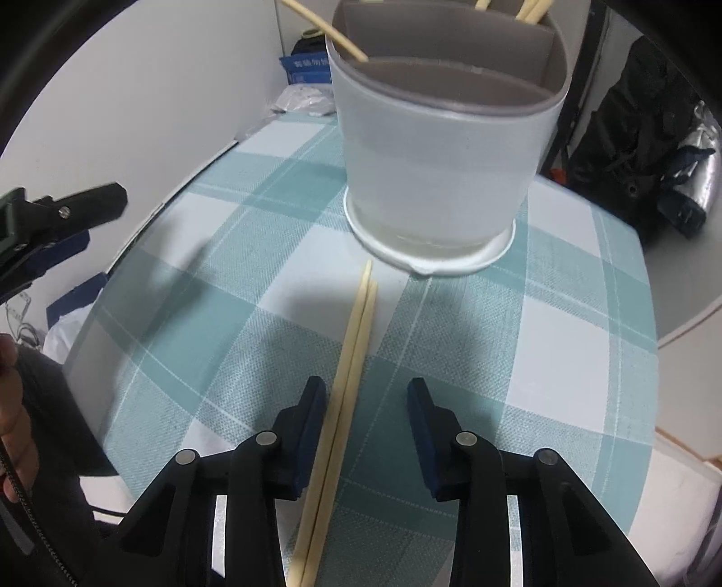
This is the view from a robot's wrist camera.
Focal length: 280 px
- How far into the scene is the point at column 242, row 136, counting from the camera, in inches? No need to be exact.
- 34 in.
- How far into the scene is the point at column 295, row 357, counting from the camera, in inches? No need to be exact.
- 5 in.
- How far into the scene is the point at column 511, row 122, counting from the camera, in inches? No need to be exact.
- 3 in.
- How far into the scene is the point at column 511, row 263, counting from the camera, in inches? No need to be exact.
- 6 in.
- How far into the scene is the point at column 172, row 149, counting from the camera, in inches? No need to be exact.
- 26 in.
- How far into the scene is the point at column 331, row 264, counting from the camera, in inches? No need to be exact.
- 6 in.
